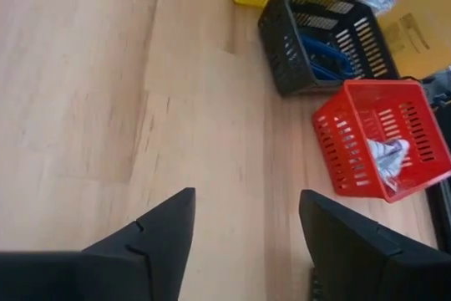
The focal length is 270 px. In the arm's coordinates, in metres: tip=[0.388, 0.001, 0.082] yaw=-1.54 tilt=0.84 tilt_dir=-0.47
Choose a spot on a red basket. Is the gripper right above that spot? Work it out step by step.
Red basket: at (384, 146)
Where the gripper would land: (179, 220)
Error right in the picture ≈ 0.216 m
Error up in the picture ≈ 0.086 m
Picture right, in the arm's axes = (cos(yaw), sin(yaw)) = (cos(-1.54), sin(-1.54)) = (0.031, -1.000)
Picture up, in the arm's axes = (-sin(yaw), cos(yaw)) = (1.000, 0.031)
Move = error right * picture right + error up * picture up = 0.216 * (0.031, -1.000) + 0.086 * (1.000, 0.031) = (0.093, -0.213) m
Target = tip + move = (0.388, 0.001) + (0.093, -0.213) = (0.481, -0.212) m
Length of the move = sqrt(0.093^2 + (-0.213)^2) = 0.232 m
Lined up (within 0.02 m)? 0.232 >= 0.02, so no
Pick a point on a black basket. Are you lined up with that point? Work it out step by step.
Black basket: at (325, 46)
Where the gripper would land: (179, 220)
Error right in the picture ≈ 0.153 m
Error up in the picture ≈ 0.199 m
Picture right, in the arm's axes = (cos(yaw), sin(yaw)) = (cos(-1.54), sin(-1.54)) = (0.031, -1.000)
Picture up, in the arm's axes = (-sin(yaw), cos(yaw)) = (1.000, 0.031)
Move = error right * picture right + error up * picture up = 0.153 * (0.031, -1.000) + 0.199 * (1.000, 0.031) = (0.204, -0.147) m
Target = tip + move = (0.388, 0.001) + (0.204, -0.147) = (0.592, -0.146) m
Length of the move = sqrt(0.204^2 + (-0.147)^2) = 0.251 m
Lined up (within 0.02 m)? 0.251 >= 0.02, so no
